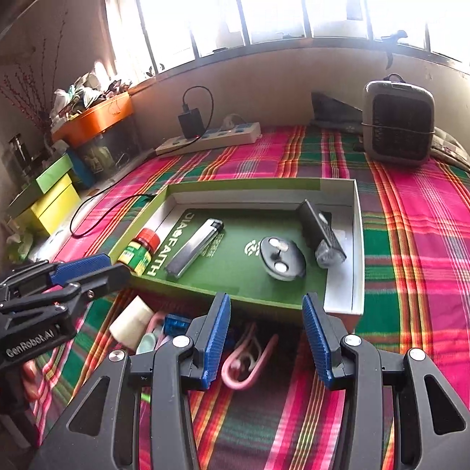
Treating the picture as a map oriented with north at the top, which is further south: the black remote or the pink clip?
The pink clip.
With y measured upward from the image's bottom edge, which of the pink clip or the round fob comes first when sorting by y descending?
The round fob.
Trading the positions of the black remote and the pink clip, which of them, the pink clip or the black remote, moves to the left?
The black remote.
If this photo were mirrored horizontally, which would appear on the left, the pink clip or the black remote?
The black remote.
